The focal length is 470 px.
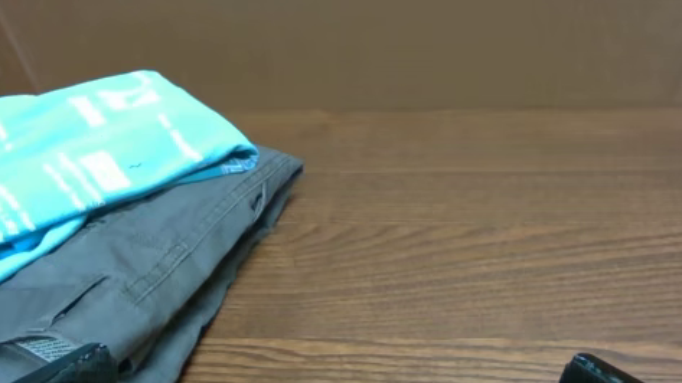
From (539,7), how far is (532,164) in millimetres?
189

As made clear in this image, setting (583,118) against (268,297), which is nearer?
(268,297)

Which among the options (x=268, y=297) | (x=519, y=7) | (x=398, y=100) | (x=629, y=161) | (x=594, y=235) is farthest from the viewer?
(x=398, y=100)

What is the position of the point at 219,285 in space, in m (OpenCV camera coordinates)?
(-0.084, 0.066, 0.324)

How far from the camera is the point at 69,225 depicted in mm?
293

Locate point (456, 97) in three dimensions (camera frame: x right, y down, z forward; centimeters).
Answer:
(14.5, -11.9, 59.3)

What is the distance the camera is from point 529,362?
0.28 m

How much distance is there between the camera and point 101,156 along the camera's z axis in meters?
0.33

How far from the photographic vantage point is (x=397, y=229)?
39.4cm

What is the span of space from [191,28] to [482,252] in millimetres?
423

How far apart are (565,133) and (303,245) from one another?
343 millimetres

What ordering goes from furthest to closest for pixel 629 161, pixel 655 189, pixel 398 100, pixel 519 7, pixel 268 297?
pixel 398 100
pixel 519 7
pixel 629 161
pixel 655 189
pixel 268 297

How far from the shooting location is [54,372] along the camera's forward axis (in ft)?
0.25

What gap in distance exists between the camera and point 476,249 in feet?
1.21

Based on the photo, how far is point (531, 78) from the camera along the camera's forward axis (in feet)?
1.89

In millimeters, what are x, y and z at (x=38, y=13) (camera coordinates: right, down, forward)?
(-359, -211, 557)

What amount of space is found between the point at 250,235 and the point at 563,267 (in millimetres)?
240

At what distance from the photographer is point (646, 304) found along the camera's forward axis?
0.31 m

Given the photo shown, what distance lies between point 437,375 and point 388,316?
54 mm

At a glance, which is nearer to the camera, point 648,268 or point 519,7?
point 648,268

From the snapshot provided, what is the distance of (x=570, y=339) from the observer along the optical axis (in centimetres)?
29.1

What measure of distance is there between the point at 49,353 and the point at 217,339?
0.11 m
